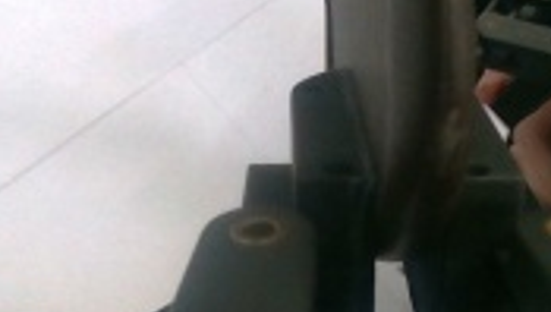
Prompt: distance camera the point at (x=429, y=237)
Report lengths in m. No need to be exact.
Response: It's 0.08 meters away.

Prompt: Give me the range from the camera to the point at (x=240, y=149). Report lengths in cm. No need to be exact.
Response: 35 centimeters, roughly.

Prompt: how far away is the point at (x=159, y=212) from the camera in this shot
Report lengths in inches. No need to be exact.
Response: Around 12 inches.

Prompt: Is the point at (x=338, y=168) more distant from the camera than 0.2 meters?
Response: No.

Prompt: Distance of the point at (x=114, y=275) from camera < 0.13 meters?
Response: No.

